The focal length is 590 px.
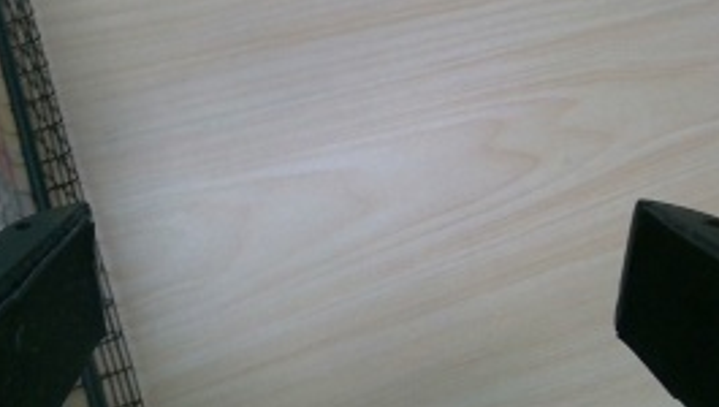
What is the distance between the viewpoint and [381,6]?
280 mm

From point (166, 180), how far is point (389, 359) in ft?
0.39

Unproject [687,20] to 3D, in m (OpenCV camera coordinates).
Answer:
(0.166, -0.094, 0.314)

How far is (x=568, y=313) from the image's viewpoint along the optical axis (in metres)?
0.27

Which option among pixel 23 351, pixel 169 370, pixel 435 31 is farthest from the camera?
pixel 435 31

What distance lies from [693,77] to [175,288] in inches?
10.59

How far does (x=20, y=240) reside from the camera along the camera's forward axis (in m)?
0.08

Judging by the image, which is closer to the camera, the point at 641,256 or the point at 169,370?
the point at 641,256

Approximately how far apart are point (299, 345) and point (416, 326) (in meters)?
0.05

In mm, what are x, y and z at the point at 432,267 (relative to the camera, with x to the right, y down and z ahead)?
(31, 27, 258)

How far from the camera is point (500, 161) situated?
27.5cm

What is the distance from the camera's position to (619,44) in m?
0.30

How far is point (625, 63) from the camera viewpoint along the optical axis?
300 mm

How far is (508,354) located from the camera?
25.7 cm

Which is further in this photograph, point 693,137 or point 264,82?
point 693,137

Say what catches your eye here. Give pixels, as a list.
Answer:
- basket wall [36, 120]

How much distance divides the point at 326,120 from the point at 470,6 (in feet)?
0.31

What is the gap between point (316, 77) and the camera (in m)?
0.27
